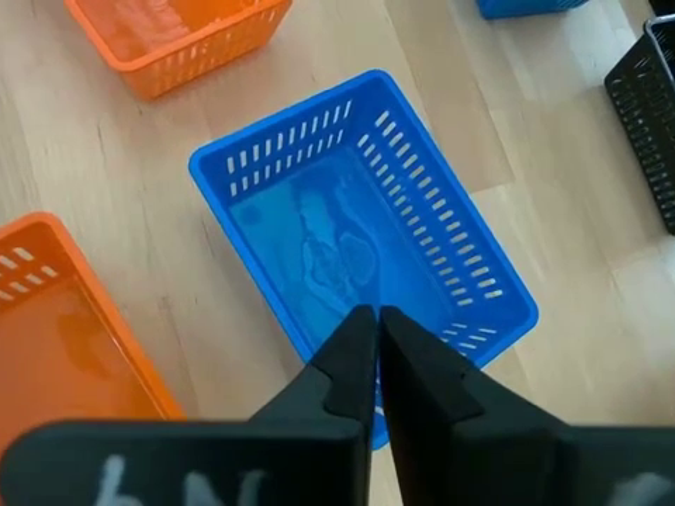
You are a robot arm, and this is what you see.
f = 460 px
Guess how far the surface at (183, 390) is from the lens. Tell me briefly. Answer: It's about 22.6 centimetres away.
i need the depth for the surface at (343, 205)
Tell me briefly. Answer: 27.1 centimetres from the camera.
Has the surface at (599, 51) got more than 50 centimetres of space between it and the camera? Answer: no
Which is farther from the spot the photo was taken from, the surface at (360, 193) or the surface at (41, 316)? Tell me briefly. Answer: The surface at (360, 193), I'd say.
